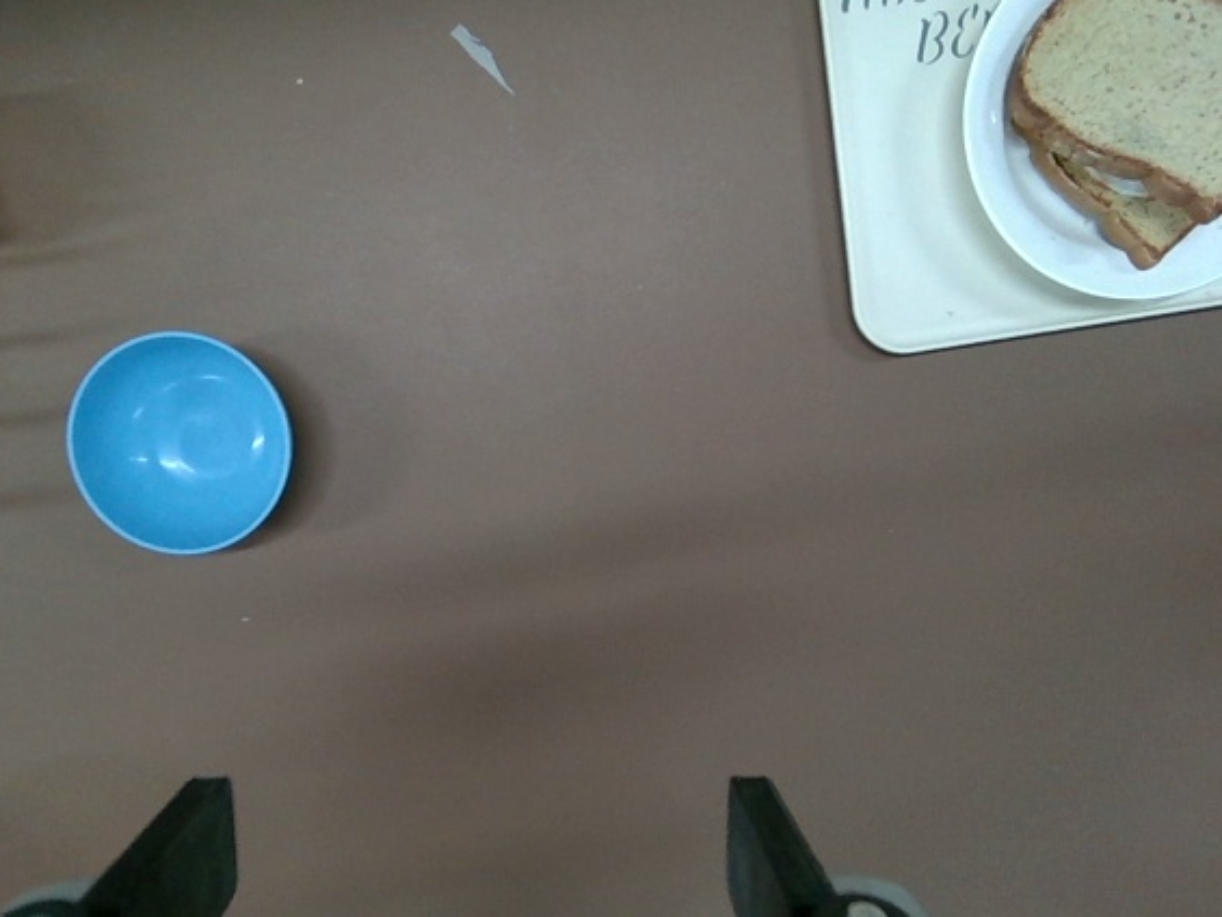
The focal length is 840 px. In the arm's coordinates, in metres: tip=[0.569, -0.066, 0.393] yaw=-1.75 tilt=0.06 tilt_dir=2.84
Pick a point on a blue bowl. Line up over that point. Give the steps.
Blue bowl: pixel (180, 446)
Where the gripper would land: (526, 481)
Gap right in the image ≈ -0.226 m
Gap up in the image ≈ 0.029 m
Image right, in the arm's axes = (cos(yaw), sin(yaw)) = (cos(-1.75), sin(-1.75)) = (-0.178, -0.984)
Image up, in the arm's axes = (-sin(yaw), cos(yaw)) = (0.984, -0.178)
Move = gap right · image right + gap up · image up = -0.226 · (-0.178, -0.984) + 0.029 · (0.984, -0.178) = (0.069, 0.217) m
Target = tip + move = (0.569, -0.066) + (0.069, 0.217) = (0.638, 0.151) m
Distance to move = √(0.069² + 0.217²) = 0.228 m
Lined up before moving (within 0.02 m)? 0.228 ≥ 0.02, so no
